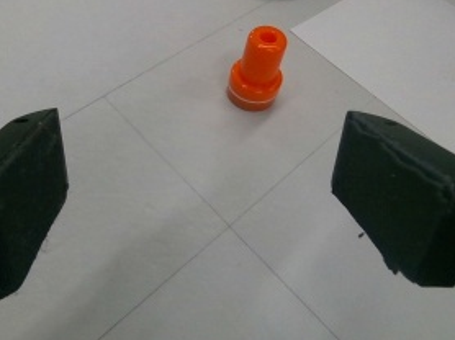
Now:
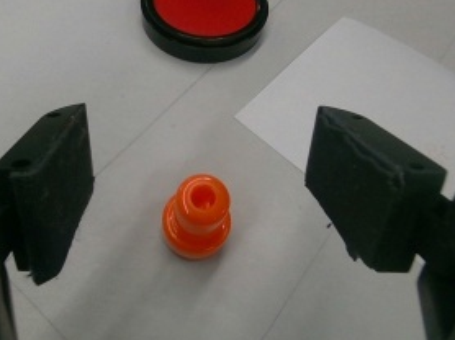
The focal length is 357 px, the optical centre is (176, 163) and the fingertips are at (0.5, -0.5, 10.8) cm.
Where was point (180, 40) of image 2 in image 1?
out of view
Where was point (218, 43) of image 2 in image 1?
out of view
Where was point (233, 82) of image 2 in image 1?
[291, 8]
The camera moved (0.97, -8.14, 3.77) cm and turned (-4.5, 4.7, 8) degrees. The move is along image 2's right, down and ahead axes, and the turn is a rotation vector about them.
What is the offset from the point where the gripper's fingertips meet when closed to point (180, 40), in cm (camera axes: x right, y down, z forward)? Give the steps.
In image 1: out of view, so can't triangulate
Depth by eye: about 17.7 cm
Right of the camera = (x - centre x) * depth / focal length = (180 - 176) * 17.7 / 357 = 0.2 cm
Down from the camera = (y - centre y) * depth / focal length = (40 - 163) * 17.7 / 357 = -6.1 cm
From the fingertips = (right, down, depth) - fingertips = (0.2, -6.1, 17.7) - (0.5, -0.5, 10.8) = (-0.3, -5.6, 6.9) cm
Between the fingers? no
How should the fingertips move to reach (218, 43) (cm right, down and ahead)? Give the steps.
In image 1: out of view, so can't triangulate
Depth by eye: about 17.6 cm
Right of the camera = (x - centre x) * depth / focal length = (218 - 176) * 17.6 / 357 = 2.1 cm
Down from the camera = (y - centre y) * depth / focal length = (43 - 163) * 17.6 / 357 = -5.9 cm
From the fingertips = (right, down, depth) - fingertips = (2.1, -5.9, 17.6) - (0.5, -0.5, 10.8) = (1.6, -5.4, 6.8) cm
Between the fingers? no
